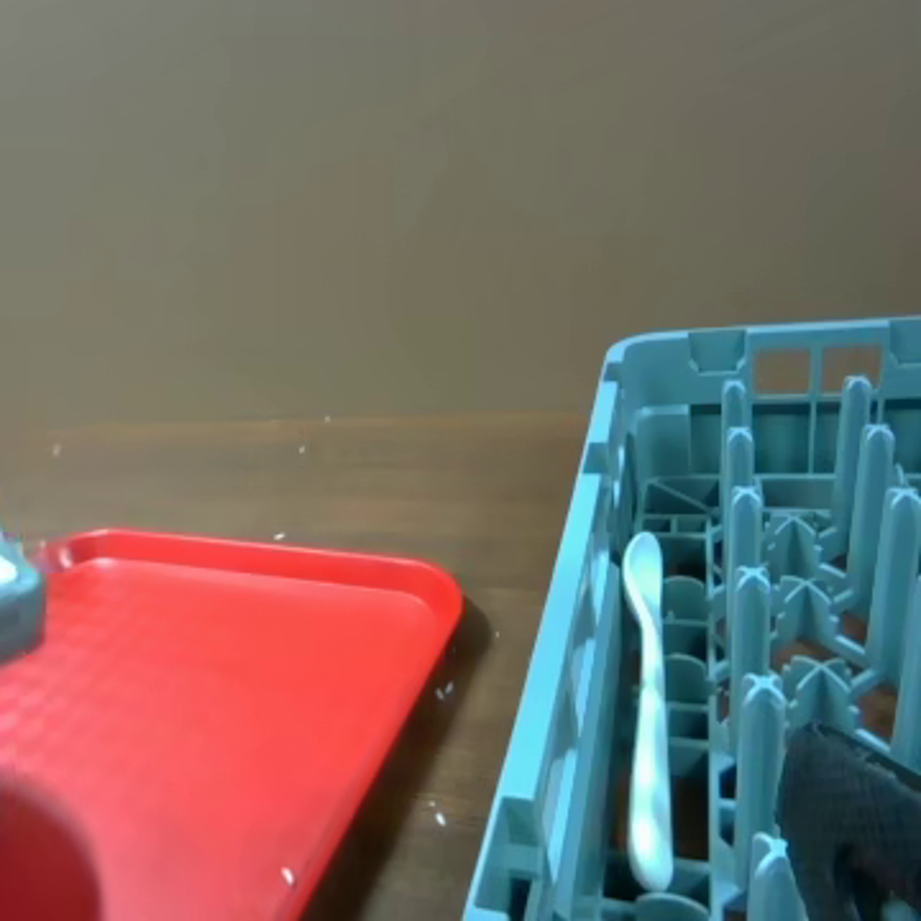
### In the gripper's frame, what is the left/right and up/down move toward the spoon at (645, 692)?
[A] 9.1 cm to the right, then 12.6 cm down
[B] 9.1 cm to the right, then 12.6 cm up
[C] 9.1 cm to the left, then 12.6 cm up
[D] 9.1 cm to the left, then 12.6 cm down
A

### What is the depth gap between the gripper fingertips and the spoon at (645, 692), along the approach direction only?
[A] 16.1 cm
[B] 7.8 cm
A

